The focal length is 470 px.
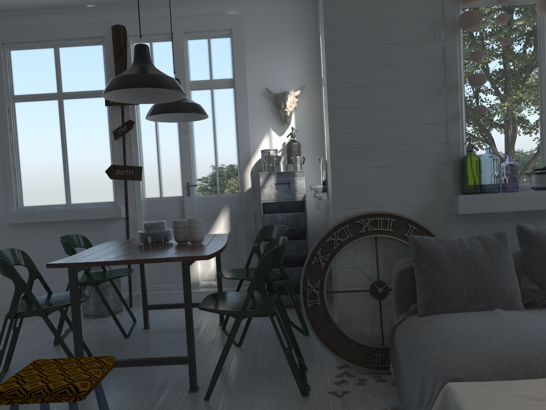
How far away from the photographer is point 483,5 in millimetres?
3478

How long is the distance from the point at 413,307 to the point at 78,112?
15.8ft

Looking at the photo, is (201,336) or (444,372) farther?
(201,336)

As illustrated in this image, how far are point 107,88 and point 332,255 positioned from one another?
6.88ft

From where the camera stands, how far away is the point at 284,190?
205 inches

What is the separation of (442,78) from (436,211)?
3.17 ft

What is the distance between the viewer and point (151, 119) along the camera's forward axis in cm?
505

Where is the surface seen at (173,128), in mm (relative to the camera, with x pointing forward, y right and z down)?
(5912, -1243, -1057)

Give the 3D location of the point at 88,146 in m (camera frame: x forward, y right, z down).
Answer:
(5.94, -2.32, -0.85)

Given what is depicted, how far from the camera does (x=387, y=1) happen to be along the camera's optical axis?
3.43 m

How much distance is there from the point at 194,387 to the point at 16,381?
134 centimetres

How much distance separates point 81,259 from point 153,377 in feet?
3.34

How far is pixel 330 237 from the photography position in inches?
136

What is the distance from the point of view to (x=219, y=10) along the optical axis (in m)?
5.76

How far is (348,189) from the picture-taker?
351 cm

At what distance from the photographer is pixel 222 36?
582 centimetres

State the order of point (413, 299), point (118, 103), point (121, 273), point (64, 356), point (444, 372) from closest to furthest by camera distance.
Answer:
1. point (444, 372)
2. point (413, 299)
3. point (64, 356)
4. point (121, 273)
5. point (118, 103)

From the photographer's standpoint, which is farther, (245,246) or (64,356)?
(245,246)

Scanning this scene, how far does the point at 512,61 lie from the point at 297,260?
294 centimetres

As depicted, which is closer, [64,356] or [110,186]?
[64,356]

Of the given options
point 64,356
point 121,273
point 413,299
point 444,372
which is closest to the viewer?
point 444,372

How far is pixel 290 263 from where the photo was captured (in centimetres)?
550

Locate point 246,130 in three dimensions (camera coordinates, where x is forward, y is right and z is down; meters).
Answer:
(5.82, -0.32, -1.02)
